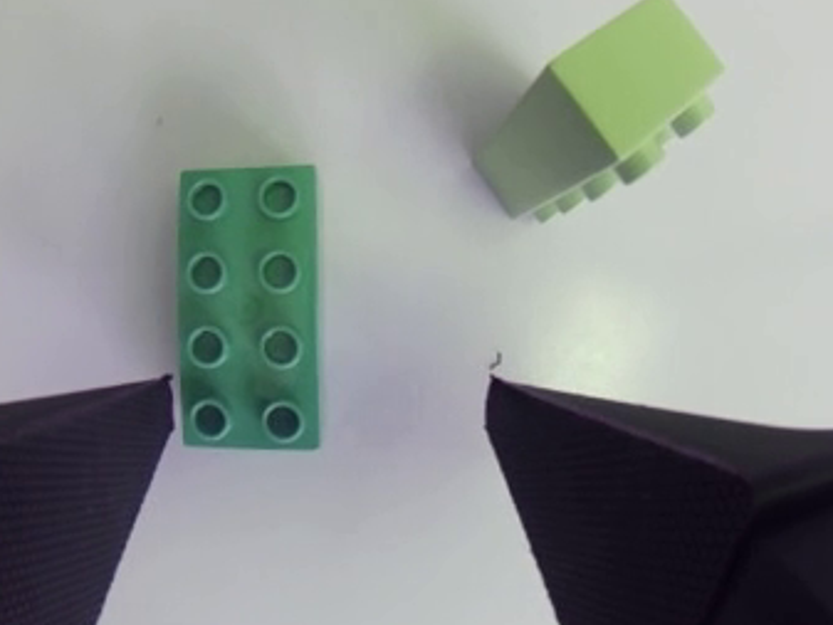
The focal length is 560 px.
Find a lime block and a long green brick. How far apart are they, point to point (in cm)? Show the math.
Lime block: at (601, 104), depth ~ 7.8 cm
Long green brick: at (248, 307), depth ~ 11.9 cm
Difference across the image ~ 6.9 cm
Depth difference = 11.9 - 7.8 = 4.1 cm
Distance = sqrt(difference across the image**2 + depth difference**2) = sqrt(6.9**2 + 4.1**2) = 8.0 cm
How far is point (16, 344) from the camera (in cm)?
14.1
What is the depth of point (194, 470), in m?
0.136
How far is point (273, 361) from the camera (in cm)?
11.6
